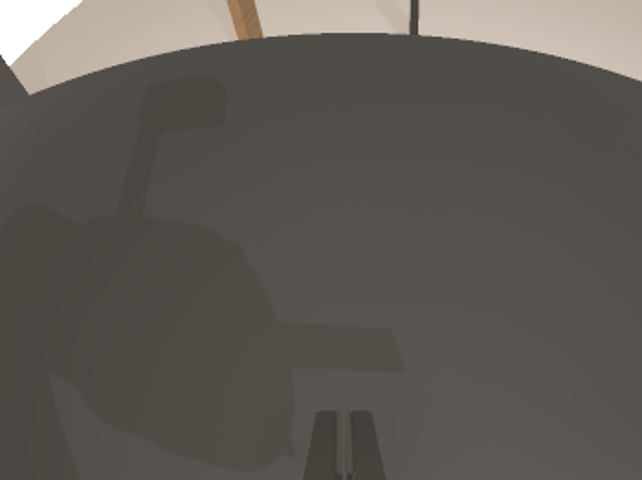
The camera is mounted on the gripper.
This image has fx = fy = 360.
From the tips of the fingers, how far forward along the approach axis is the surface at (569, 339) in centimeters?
2.3cm

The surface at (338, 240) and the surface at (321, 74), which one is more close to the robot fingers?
the surface at (338, 240)

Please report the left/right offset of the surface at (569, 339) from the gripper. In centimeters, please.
8.5cm right

